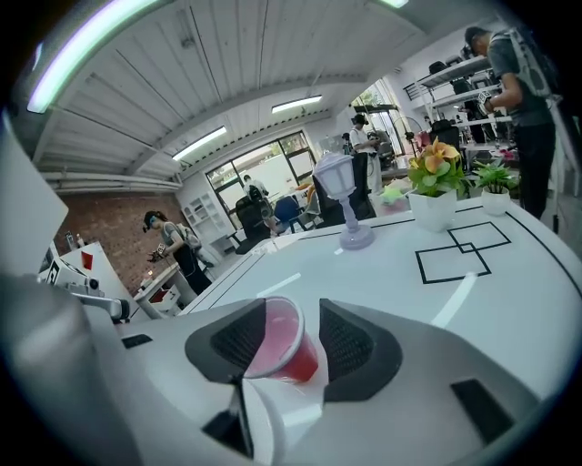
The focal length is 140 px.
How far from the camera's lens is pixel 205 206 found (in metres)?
3.54

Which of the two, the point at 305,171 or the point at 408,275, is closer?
the point at 408,275

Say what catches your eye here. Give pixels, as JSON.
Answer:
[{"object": "pink cup", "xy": [286, 350]}]

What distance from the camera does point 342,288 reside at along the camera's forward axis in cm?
19.0

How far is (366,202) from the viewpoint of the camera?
1063 millimetres

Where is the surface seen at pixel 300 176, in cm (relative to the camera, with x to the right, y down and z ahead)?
(29.0, -170.9, 393.7)

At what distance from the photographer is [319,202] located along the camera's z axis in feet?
3.33

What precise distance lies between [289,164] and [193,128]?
265.2 centimetres

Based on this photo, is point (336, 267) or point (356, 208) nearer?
point (336, 267)

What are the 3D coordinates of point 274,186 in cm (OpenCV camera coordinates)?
(-47.6, -133.9, 378.4)

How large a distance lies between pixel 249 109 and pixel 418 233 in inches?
132.84

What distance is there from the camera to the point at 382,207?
5.776 ft

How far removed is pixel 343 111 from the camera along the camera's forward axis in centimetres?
328.0

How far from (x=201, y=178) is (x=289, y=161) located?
8.618ft

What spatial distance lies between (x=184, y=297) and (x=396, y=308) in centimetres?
288.4

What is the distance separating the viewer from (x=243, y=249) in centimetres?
199.7

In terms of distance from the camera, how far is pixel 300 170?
3.91 meters

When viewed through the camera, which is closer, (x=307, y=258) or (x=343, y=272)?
(x=343, y=272)
